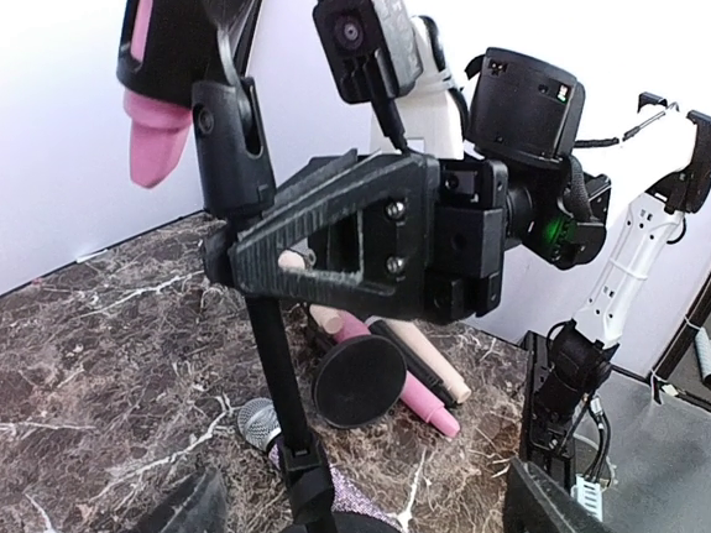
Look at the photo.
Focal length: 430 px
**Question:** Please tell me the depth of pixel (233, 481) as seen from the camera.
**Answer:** Its depth is about 0.360 m.

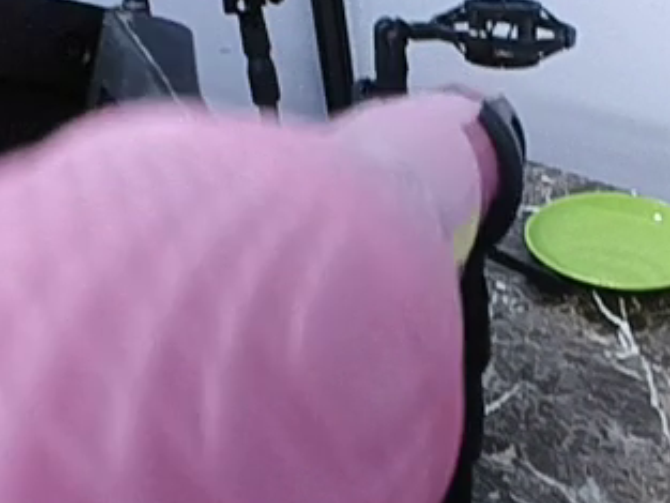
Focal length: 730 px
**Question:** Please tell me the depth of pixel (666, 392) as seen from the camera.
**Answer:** Its depth is about 0.410 m.

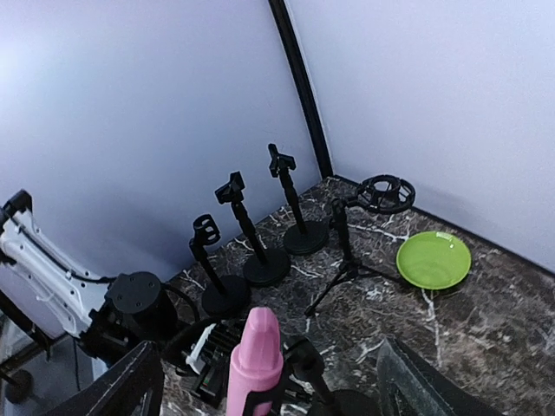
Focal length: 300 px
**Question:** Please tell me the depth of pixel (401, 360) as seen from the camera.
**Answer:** Its depth is about 0.079 m.

